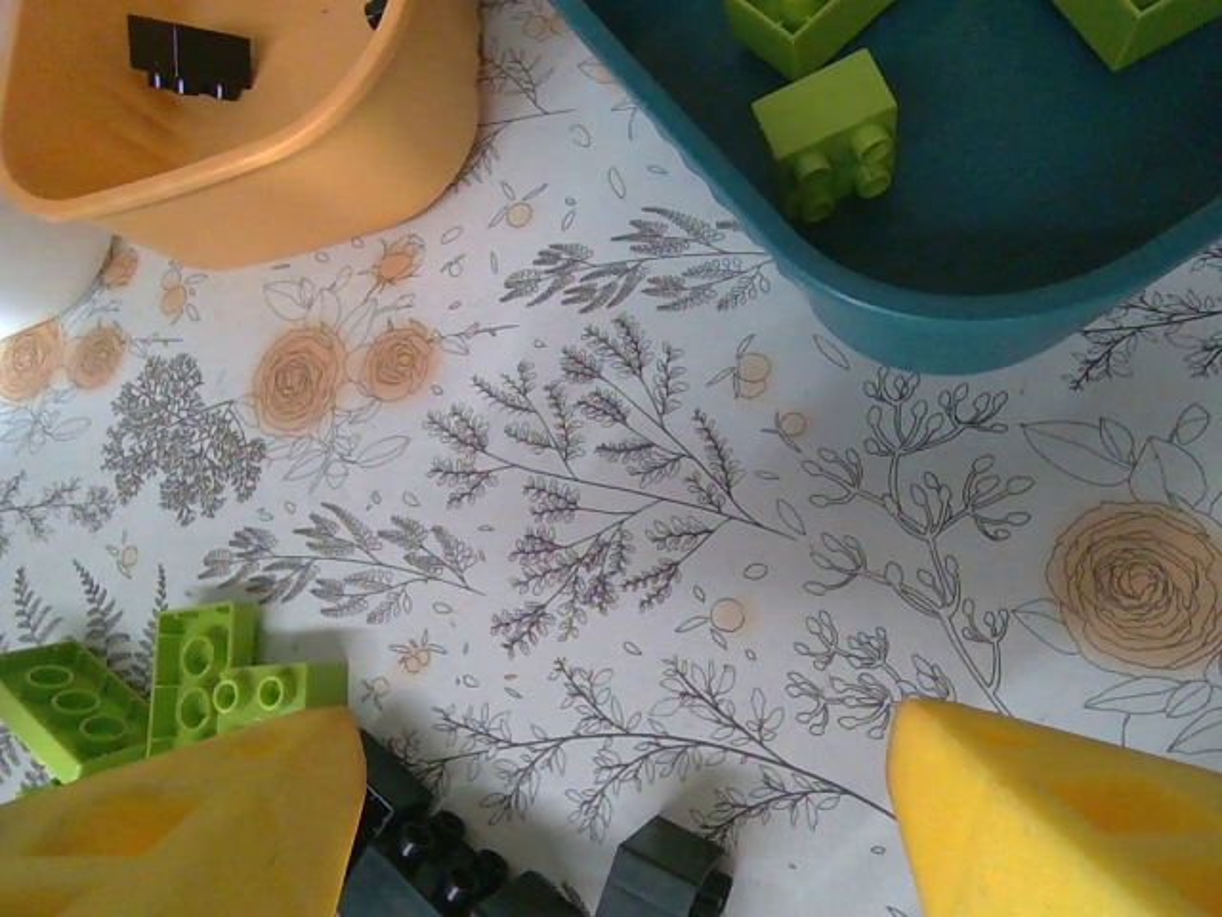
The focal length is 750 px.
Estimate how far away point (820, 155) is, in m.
0.189
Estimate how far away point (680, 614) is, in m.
0.203
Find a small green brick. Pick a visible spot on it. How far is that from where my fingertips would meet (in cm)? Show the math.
Where the fingertips would meet: at (626, 742), depth: about 9.3 cm
Small green brick: at (829, 125), depth: about 18.6 cm
Ahead = object depth - fingertip depth = 18.6 - 9.3 = 9.3 cm
Right of the fingertips: about 5.2 cm
Down from the fingertips: about -11.9 cm
Straight-line distance = sqrt(ahead^2 + right^2 + down^2) = sqrt(9.3^2 + 5.2^2 + (-11.9)^2) = 16.0 cm
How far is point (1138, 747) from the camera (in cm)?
16.4
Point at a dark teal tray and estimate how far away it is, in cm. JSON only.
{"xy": [1058, 180], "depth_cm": 19.5}
